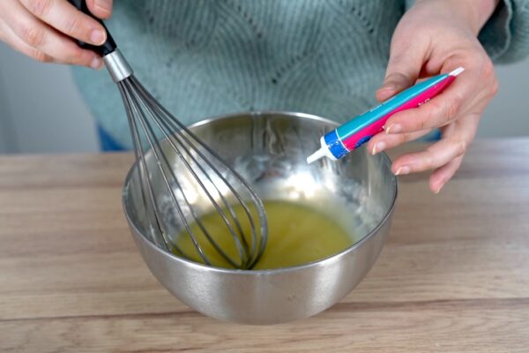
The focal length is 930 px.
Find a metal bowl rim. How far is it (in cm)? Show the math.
Location: (272, 269)
Edge pixels: (127, 216), (394, 200)
Size in the image = sqrt((394 - 127)^2 + (216 - 200)^2) = 267 px
Real size: about 17.7 cm
Depth = focal length * real size / size in the image = 930 * 17.7 / 267 = 61.7 cm
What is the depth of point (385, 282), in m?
0.727
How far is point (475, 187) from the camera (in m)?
0.828
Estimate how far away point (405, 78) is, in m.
0.683
